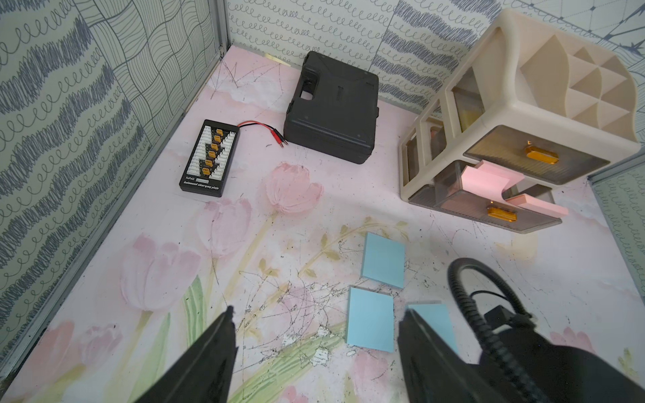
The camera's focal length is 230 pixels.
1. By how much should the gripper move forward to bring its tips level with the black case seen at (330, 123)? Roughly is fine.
401 mm
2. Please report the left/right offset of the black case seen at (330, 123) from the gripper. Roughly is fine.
right 25 mm
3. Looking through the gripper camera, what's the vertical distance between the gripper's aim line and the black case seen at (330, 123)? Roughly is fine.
up 5 mm
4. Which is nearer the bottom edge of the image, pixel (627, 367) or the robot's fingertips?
pixel (627, 367)
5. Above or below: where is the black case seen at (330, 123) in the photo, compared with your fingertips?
above
